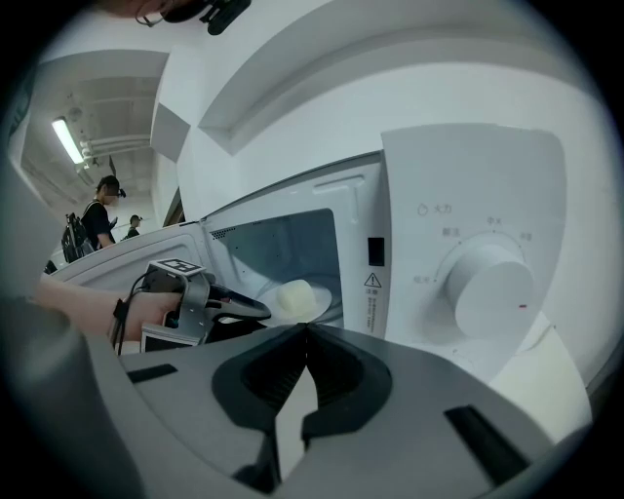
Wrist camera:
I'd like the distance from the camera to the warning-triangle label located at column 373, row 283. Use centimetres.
Its depth is about 10.7 cm.
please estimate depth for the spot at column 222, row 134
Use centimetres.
53.3 cm.
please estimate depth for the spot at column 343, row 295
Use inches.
5.1 in from the camera.
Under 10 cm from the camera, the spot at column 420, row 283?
Yes.
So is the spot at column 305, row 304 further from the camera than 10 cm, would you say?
Yes.
